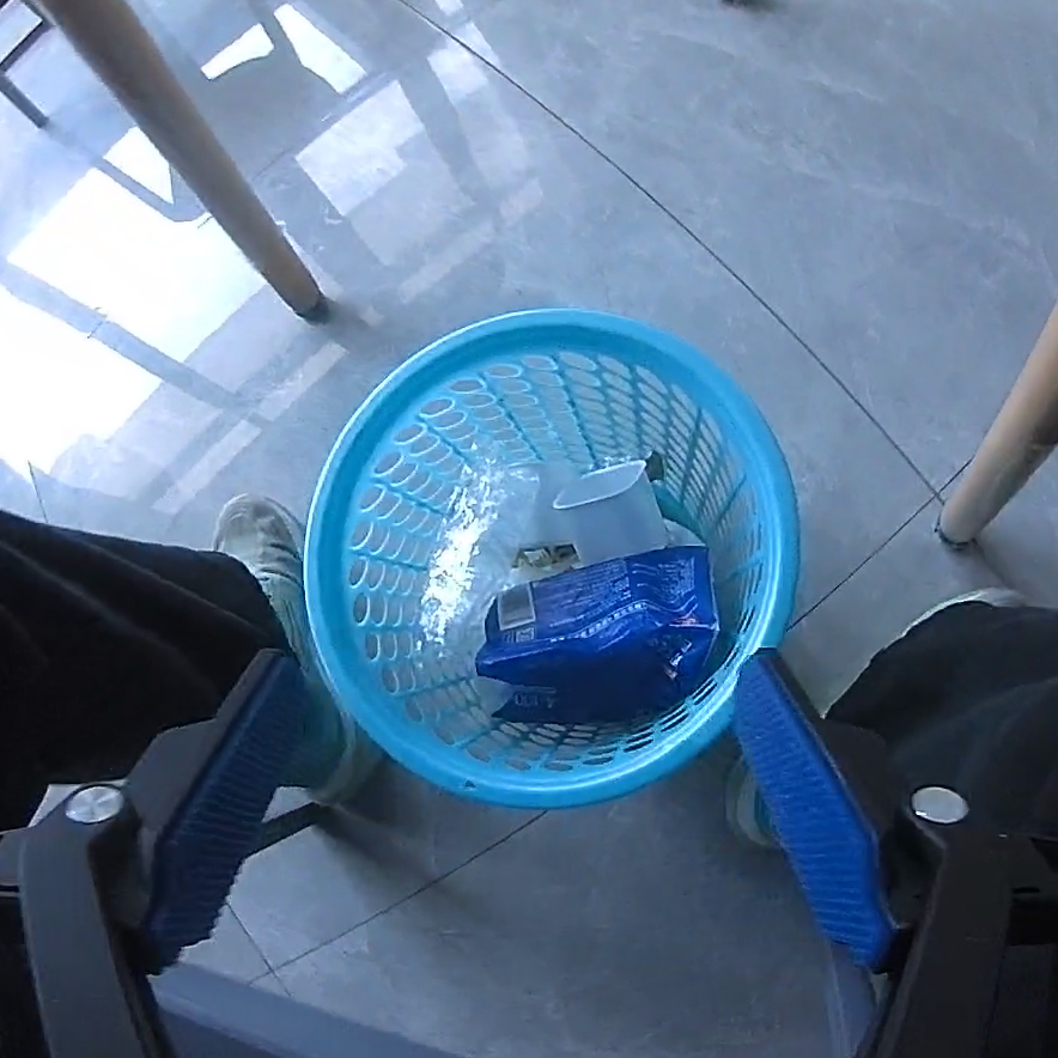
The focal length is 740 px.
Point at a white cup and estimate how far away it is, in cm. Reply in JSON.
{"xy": [613, 515], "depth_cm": 48.9}
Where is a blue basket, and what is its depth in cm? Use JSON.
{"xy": [585, 390], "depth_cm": 45.2}
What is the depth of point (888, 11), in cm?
74.2
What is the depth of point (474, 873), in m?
0.62
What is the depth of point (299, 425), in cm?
77.7
